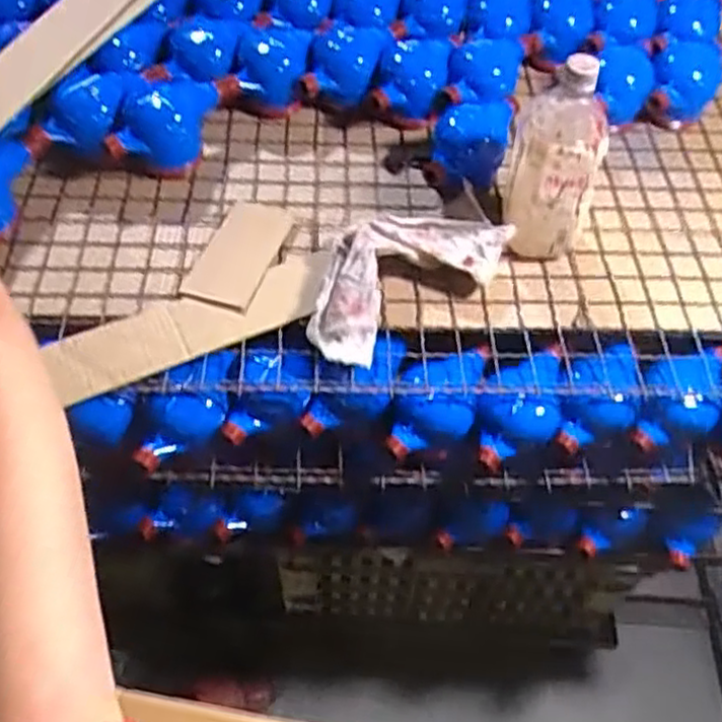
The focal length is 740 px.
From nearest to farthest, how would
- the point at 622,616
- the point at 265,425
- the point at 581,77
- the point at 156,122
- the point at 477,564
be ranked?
the point at 581,77 < the point at 265,425 < the point at 156,122 < the point at 477,564 < the point at 622,616

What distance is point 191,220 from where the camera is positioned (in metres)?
0.846

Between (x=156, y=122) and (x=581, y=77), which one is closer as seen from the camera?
(x=581, y=77)

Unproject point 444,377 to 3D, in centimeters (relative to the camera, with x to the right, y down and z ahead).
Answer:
(8.3, 1.7, 73.3)

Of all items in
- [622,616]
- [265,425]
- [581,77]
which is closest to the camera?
[581,77]

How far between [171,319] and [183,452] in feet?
0.441

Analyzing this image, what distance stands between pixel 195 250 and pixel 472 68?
0.429m

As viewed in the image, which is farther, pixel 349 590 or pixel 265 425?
pixel 349 590

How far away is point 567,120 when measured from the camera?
0.737 meters

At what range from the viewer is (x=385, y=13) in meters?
1.025

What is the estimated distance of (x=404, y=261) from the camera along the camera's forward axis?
31.04 inches

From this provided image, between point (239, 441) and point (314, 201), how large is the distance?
1.055ft

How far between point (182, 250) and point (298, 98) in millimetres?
294

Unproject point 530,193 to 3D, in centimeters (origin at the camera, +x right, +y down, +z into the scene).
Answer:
(17.6, -17.4, 76.3)

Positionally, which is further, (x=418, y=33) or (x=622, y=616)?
(x=622, y=616)

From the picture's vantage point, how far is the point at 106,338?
28.49 inches

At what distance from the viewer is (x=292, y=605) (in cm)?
112.0

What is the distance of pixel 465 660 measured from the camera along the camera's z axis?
1185 mm

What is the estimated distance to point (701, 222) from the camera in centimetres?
84.2

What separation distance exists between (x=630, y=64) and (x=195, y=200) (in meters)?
0.563

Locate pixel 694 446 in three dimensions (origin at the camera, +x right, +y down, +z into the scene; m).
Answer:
(0.346, 0.089, 0.758)

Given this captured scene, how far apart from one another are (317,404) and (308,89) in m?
0.434

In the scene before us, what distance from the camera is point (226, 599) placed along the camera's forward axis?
1193mm
